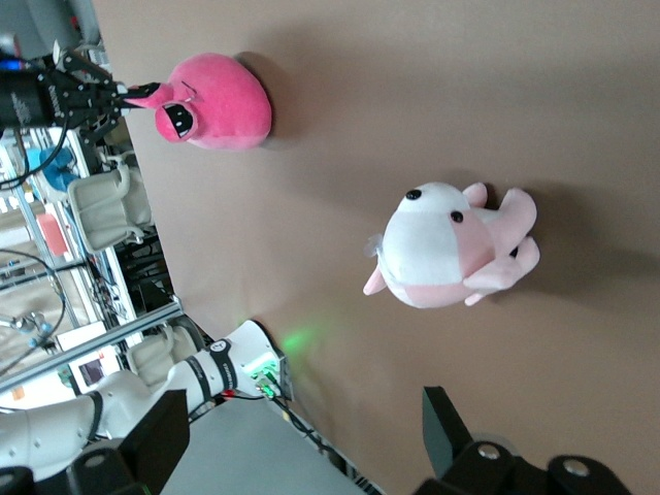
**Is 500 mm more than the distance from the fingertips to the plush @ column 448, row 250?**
yes

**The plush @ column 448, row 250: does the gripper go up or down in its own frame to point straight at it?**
up

